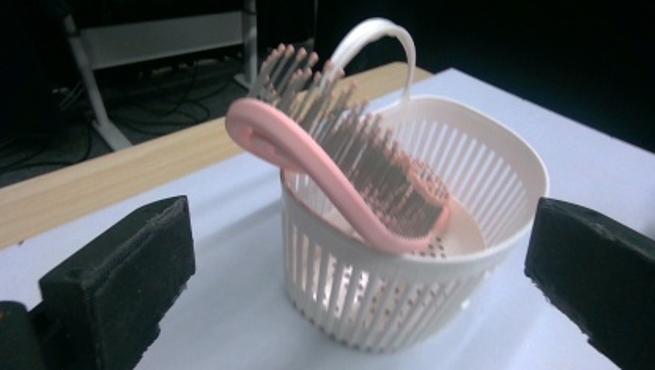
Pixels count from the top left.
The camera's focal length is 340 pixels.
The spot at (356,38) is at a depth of 17.0 cm.
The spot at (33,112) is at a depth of 124.6 cm.
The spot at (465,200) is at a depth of 26.4 cm.
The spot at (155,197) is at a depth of 28.1 cm.
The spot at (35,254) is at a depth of 23.2 cm.
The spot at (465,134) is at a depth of 25.2 cm.
